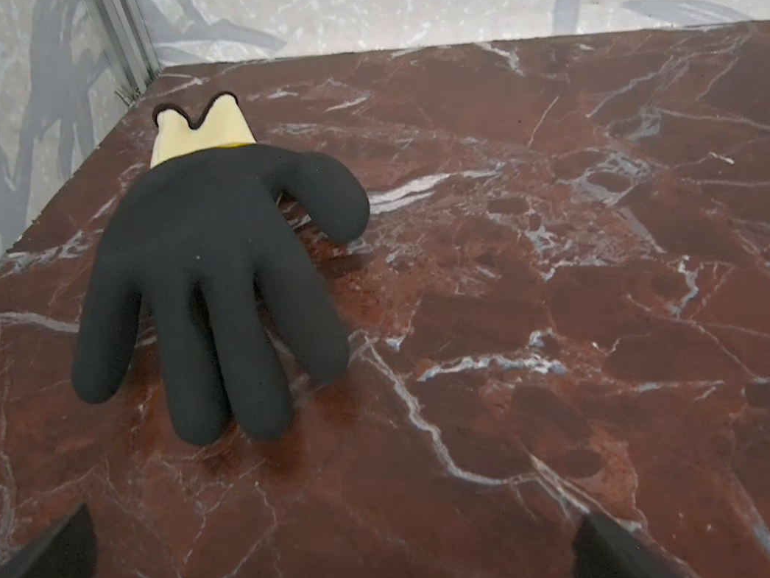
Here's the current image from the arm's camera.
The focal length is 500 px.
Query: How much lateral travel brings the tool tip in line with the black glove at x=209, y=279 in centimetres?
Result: 5.0 cm left
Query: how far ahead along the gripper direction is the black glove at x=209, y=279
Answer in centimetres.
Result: 12.6 cm
